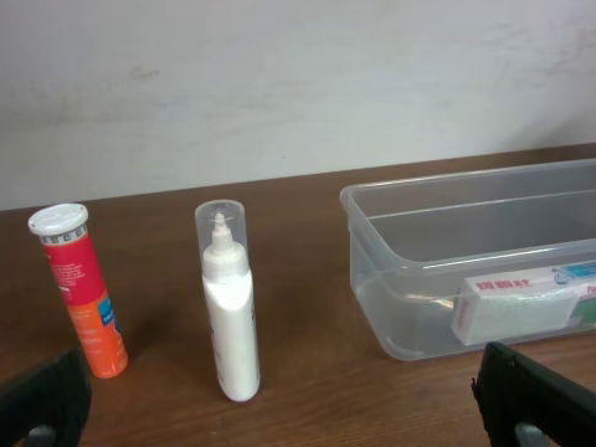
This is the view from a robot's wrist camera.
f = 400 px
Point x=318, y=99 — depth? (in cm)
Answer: 60 centimetres
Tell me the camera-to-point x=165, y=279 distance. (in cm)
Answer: 42 centimetres
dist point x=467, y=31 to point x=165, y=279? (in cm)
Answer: 56 centimetres
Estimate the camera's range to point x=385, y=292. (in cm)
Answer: 30 centimetres
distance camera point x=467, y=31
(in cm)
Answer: 61 centimetres
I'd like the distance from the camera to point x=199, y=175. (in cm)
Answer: 62 centimetres
